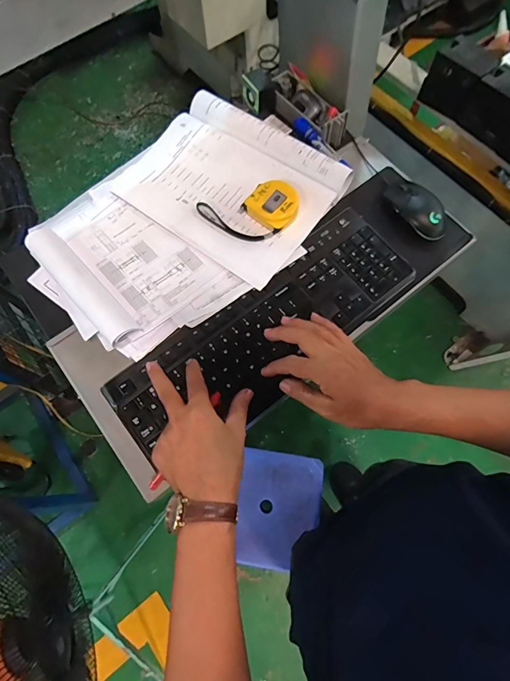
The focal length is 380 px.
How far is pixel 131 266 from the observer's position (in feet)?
1.813

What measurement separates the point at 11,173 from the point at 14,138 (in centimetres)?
36.4

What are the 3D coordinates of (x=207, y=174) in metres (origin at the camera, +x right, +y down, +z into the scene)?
(-0.076, -0.267, 0.611)

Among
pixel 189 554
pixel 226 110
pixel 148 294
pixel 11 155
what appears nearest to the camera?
pixel 189 554

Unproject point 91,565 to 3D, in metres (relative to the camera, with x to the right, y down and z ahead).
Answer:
(-0.586, 0.801, 1.357)

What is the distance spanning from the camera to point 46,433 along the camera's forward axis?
1.551 meters

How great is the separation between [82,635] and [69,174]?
7.289ft

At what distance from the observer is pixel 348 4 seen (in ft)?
1.796

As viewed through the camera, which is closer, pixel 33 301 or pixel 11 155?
pixel 33 301

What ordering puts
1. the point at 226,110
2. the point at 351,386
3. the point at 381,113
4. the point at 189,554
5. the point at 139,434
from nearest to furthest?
the point at 189,554 < the point at 351,386 < the point at 139,434 < the point at 226,110 < the point at 381,113

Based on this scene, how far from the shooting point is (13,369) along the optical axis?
1.260 meters

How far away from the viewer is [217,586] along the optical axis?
34.8 centimetres

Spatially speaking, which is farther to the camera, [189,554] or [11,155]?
[11,155]

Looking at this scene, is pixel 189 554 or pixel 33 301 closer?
pixel 189 554

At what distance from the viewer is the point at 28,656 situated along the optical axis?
1.675 feet

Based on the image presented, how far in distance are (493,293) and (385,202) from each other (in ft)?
3.667

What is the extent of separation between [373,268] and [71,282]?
0.417 metres

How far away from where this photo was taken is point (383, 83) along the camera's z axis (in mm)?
1315

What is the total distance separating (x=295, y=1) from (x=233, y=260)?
1.460ft

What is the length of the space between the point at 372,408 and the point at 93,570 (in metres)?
1.383

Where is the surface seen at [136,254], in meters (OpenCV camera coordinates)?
(-0.176, -0.128, 0.562)

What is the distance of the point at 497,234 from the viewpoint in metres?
1.257

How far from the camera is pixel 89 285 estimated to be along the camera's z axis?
0.500m
